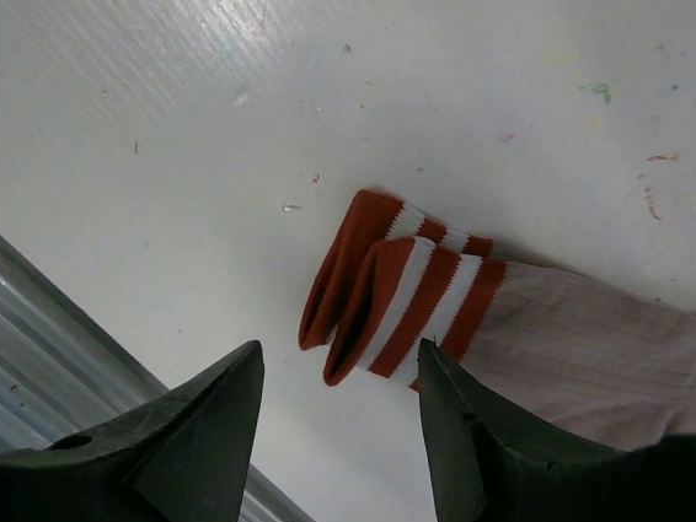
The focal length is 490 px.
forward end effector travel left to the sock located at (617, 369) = 2cm.
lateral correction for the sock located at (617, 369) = Right.
